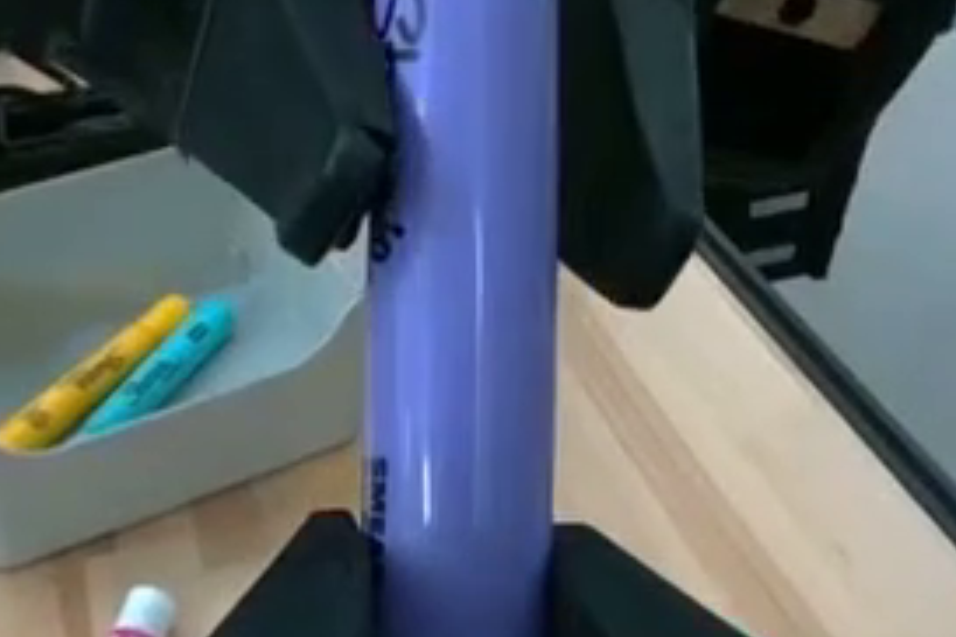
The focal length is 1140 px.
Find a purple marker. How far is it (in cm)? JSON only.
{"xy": [460, 260], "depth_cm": 9.7}
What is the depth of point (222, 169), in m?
0.12
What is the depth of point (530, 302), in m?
0.10
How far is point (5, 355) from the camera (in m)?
0.52
